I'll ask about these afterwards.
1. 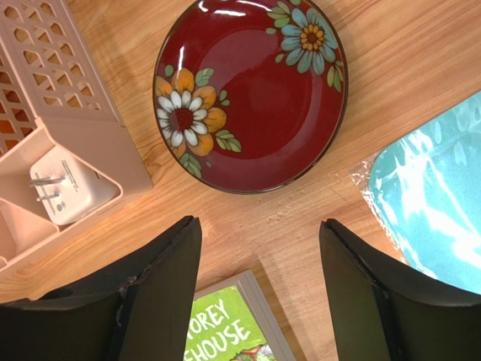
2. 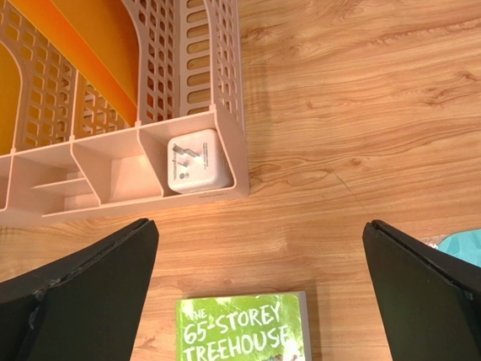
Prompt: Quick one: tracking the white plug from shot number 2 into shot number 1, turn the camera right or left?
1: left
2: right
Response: 1

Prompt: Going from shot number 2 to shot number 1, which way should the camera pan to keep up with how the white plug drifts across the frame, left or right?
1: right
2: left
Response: 2

